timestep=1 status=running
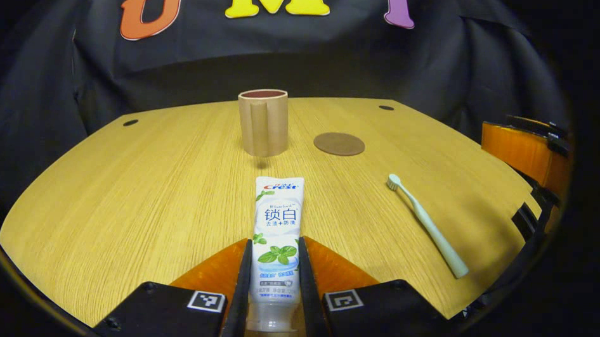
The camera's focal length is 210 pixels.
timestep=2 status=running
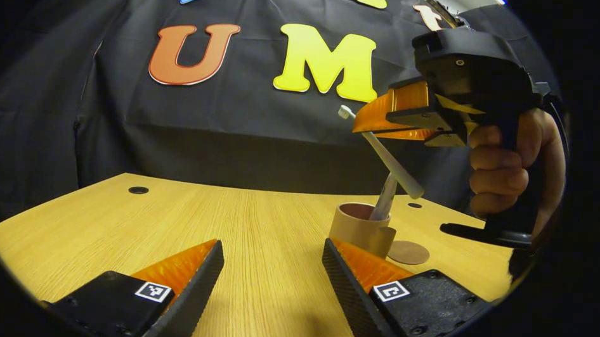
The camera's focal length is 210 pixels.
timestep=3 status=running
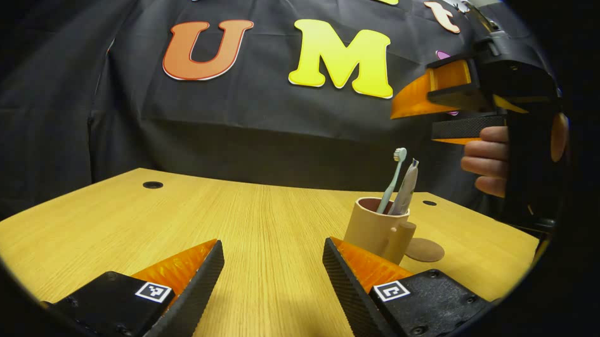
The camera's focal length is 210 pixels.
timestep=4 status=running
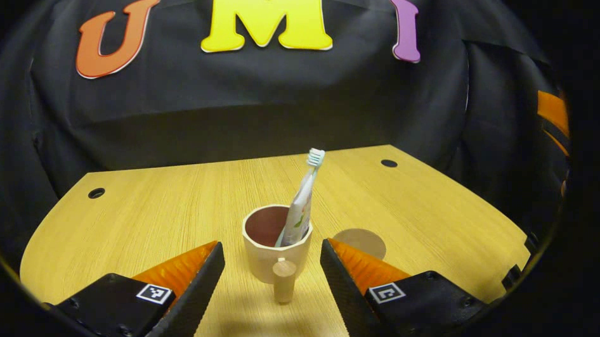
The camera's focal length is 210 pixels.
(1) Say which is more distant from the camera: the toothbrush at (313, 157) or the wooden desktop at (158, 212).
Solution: The wooden desktop
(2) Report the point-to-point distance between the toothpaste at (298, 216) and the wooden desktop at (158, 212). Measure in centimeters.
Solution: 28.7 cm
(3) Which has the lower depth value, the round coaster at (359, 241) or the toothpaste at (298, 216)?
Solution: The toothpaste
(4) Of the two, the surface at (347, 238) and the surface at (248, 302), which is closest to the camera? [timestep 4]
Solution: The surface at (248, 302)
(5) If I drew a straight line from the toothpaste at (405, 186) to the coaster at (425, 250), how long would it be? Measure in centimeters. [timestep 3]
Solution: 16.5 cm
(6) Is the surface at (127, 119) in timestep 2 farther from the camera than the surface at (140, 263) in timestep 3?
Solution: Yes
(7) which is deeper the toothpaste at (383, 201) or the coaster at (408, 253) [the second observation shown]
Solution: The coaster
